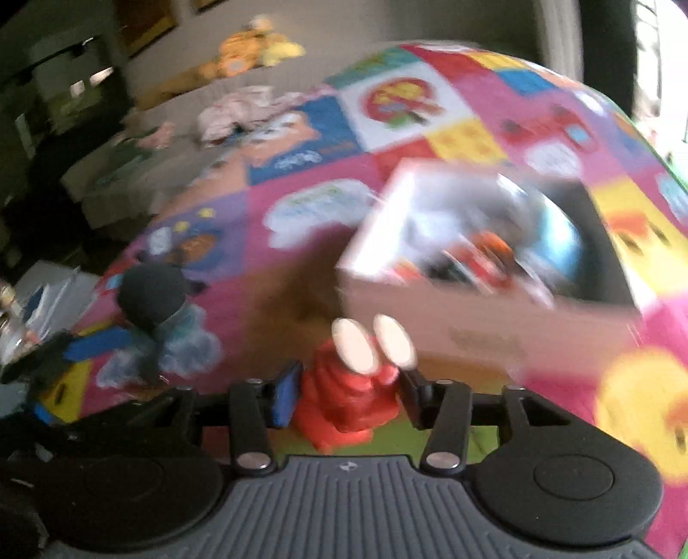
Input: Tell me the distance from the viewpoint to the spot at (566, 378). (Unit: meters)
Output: 0.182 metres
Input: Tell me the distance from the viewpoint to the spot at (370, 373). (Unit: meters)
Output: 0.106 metres
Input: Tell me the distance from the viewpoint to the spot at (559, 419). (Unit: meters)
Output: 0.067 metres
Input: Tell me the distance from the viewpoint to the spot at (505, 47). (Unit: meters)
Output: 0.777 metres
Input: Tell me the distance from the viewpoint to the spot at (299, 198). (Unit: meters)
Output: 0.438 metres
